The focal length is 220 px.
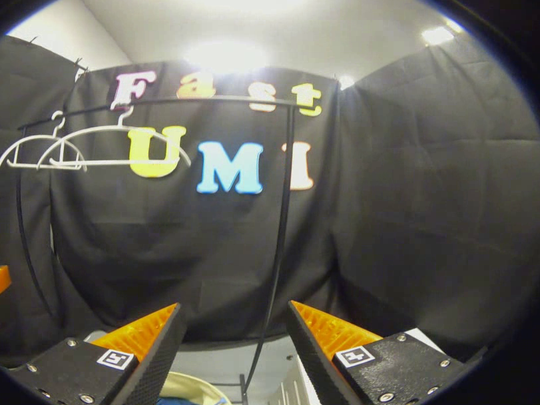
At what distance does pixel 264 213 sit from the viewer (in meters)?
1.08

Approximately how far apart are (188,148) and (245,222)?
0.52m

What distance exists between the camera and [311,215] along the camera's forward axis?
3.790ft

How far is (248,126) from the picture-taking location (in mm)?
1081

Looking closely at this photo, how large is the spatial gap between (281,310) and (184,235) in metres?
0.74

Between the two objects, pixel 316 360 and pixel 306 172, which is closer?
pixel 316 360

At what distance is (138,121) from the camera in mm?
923

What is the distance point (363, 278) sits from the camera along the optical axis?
2.807ft

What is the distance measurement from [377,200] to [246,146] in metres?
0.71

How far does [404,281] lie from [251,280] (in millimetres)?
736

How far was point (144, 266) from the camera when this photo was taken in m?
0.87

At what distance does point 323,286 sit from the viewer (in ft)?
3.79

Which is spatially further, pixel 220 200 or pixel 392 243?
pixel 220 200

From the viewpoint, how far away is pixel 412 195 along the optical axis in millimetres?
701

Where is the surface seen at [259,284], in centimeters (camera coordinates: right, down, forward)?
(-4.4, 47.8, 103.3)

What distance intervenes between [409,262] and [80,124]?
1.77 metres

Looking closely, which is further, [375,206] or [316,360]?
[375,206]

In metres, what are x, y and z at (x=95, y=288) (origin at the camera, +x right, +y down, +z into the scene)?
(-0.917, 0.529, 0.769)

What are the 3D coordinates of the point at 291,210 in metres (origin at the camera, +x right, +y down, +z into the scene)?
(0.116, 0.048, 1.112)

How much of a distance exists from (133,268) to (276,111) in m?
1.23

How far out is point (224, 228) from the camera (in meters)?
1.01
